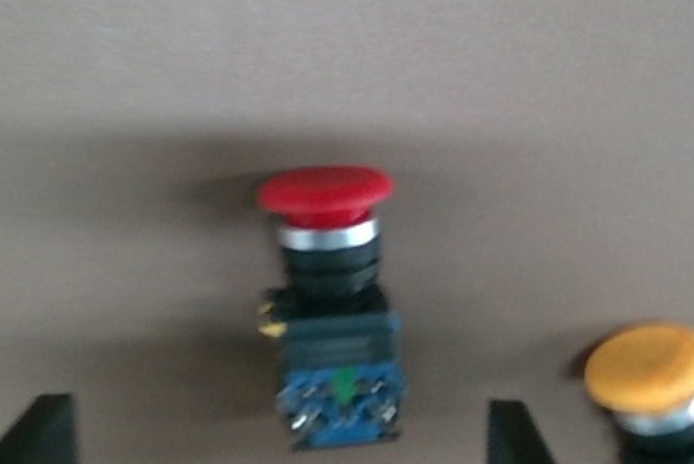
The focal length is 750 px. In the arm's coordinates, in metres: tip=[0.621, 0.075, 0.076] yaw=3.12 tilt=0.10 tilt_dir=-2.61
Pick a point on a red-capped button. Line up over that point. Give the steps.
Red-capped button: at (318, 197)
Where the gripper would land: (283, 347)
Gap right in the image ≈ 0.011 m
Gap up in the image ≈ 0.043 m
Image right, in the arm's axes = (cos(yaw), sin(yaw)) = (cos(3.12), sin(3.12)) = (-1.000, 0.022)
Image up, in the arm's axes = (-sin(yaw), cos(yaw)) = (-0.022, -1.000)
Move = gap right × image right + gap up × image up = 0.011 × (-1.000, 0.022) + 0.043 × (-0.022, -1.000) = (-0.012, -0.043) m
Goal = tip + move = (0.621, 0.075) + (-0.012, -0.043) = (0.609, 0.032) m
Distance to move = √((-0.012)² + (-0.043)²) = 0.045 m
Lined up to begin with (within 0.02 m)? 0.045 ≥ 0.02, so no
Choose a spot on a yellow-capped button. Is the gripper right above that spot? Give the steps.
Yellow-capped button: at (646, 370)
Where the gripper would land: (283, 347)
Gap right in the image ≈ 0.114 m
Gap up in the image ≈ -0.016 m
Image right, in the arm's axes = (cos(yaw), sin(yaw)) = (cos(3.12), sin(3.12)) = (-1.000, 0.022)
Image up, in the arm's axes = (-sin(yaw), cos(yaw)) = (-0.022, -1.000)
Move = gap right × image right + gap up × image up = 0.114 × (-1.000, 0.022) + (-0.016) × (-0.022, -1.000) = (-0.114, 0.019) m
Goal = tip + move = (0.621, 0.075) + (-0.114, 0.019) = (0.507, 0.094) m
Distance to move = √((-0.114)² + 0.019²) = 0.116 m
Lined up (within 0.02 m)? 0.116 ≥ 0.02, so no
